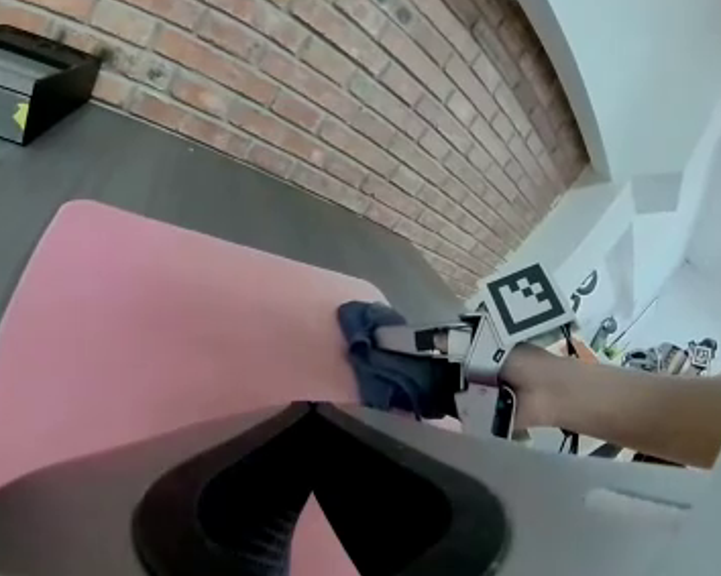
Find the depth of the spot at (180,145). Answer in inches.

Around 17.8 in.

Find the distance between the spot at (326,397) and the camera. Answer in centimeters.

Around 26.4 cm.

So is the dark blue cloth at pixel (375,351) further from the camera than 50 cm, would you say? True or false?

False.

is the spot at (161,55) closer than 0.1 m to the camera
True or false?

False.

